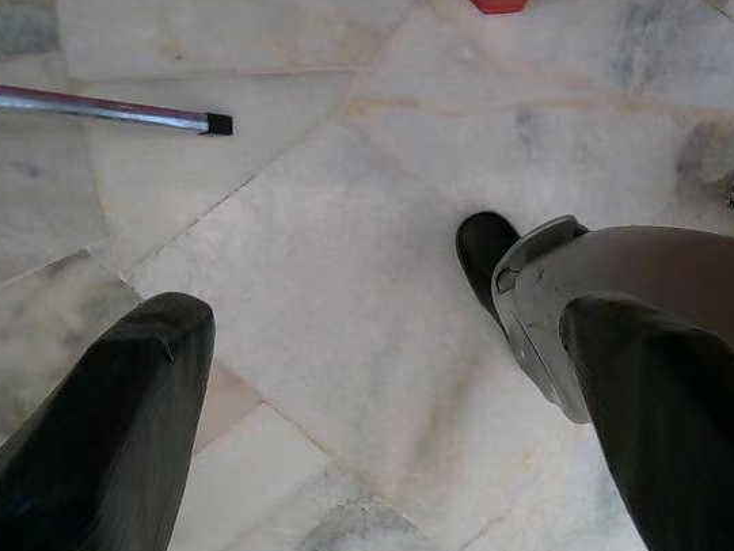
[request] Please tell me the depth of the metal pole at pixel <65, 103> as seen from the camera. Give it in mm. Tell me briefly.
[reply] Around 469 mm.
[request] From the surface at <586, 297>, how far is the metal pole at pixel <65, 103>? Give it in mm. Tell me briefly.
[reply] Roughly 501 mm.
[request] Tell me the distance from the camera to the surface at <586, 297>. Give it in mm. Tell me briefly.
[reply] Roughly 101 mm from the viewpoint.
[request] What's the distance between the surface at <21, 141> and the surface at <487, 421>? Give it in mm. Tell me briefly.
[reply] They're about 639 mm apart.
